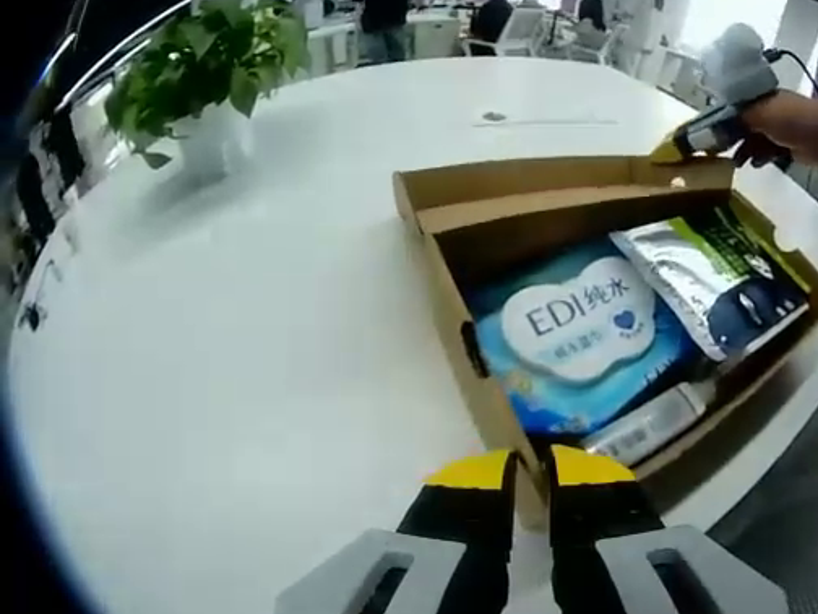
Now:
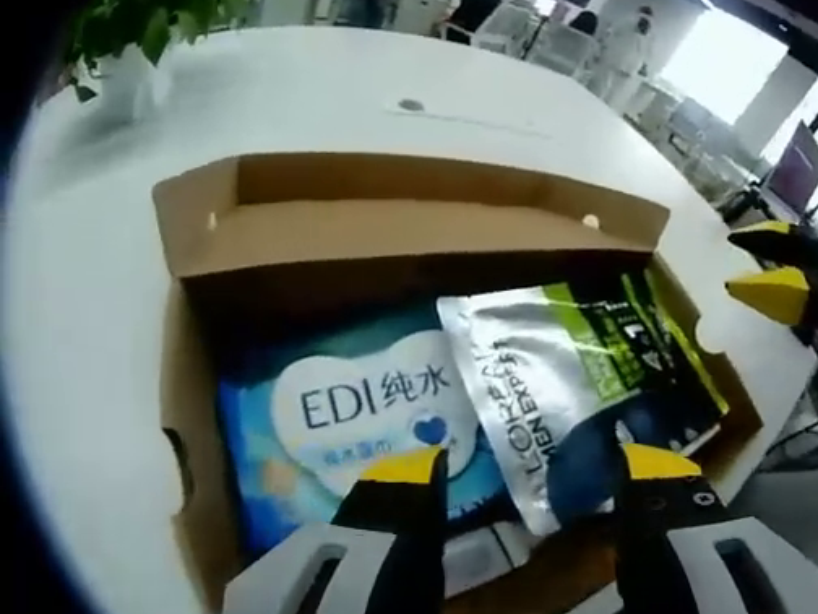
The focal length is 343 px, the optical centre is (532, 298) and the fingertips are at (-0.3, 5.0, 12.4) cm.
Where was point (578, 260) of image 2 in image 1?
[685, 201]
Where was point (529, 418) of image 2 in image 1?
[688, 296]
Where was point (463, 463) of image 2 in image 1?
[649, 339]
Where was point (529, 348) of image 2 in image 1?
[674, 256]
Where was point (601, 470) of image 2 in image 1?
[740, 321]
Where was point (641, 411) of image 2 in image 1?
[754, 288]
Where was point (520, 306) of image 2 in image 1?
[659, 232]
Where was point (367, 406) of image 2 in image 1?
[578, 311]
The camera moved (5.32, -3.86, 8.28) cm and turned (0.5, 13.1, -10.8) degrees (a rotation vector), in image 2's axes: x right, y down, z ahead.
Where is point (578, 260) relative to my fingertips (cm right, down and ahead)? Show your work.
Match in image 1: (685, 201)
Lens distortion: too large to triangulate
Depth ~ 21.0 cm
Right of the camera = (x - centre x) * depth / focal length = (578 - 532) * 21.0 / 343 = 2.8 cm
Down from the camera = (y - centre y) * depth / focal length = (260 - 298) * 21.0 / 343 = -2.3 cm
From the fingertips = (right, down, depth) - fingertips = (2.8, -2.3, 21.0) - (-0.3, 5.0, 12.4) = (3.1, -7.3, 8.6) cm
Between the fingers? no
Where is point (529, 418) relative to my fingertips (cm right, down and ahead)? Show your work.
Match in image 1: (688, 296)
Lens distortion: small
Without the rotation = (688, 296) rotated by (-0.5, -13.1, 10.8) degrees = (599, 319)
Parallax in y = 319 - 418 = -99 px
Pixels from centre = 319 - 298 = 21 px
Depth = (focal length * move down - pixels from centre * move ahead) / parallax = (343 * (-3.86) - 21 * 8.28) / (-99) = (-1323.98 - 173.88) / (-99) = -1497.86 / (-99) = 15.1 cm
Right of the camera ~ -0.1 cm
Down from the camera ~ 5.5 cm
From the fingertips = (right, down, depth) - fingertips = (-0.1, 5.5, 15.1) - (-0.3, 5.0, 12.4) = (0.2, 0.5, 2.7) cm
Between the fingers? no
